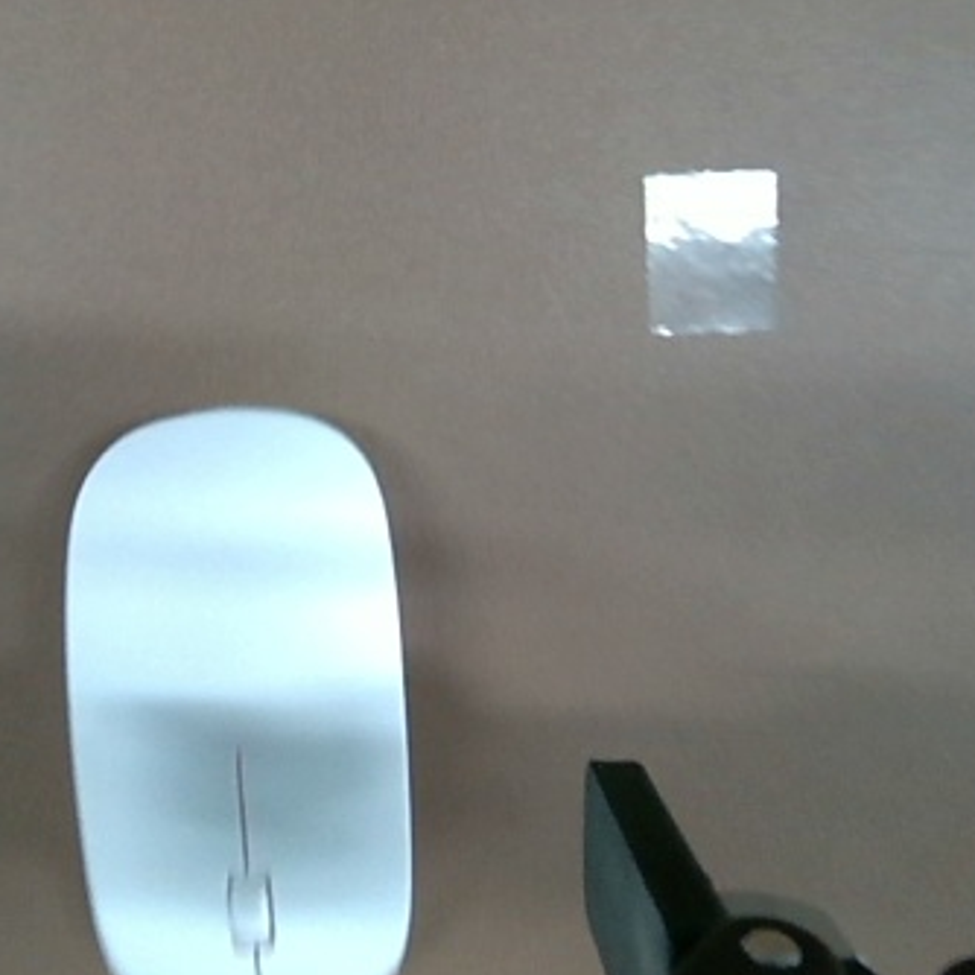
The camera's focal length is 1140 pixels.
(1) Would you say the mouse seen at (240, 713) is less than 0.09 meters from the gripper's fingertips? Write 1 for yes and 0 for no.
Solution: 1
